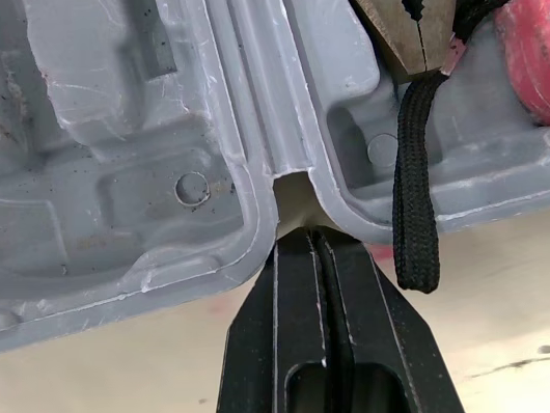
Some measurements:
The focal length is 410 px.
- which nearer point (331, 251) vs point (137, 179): Point (331, 251).
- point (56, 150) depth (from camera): 11.3 cm.
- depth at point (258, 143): 8.6 cm.
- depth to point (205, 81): 8.8 cm.
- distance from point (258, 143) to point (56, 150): 6.4 cm.
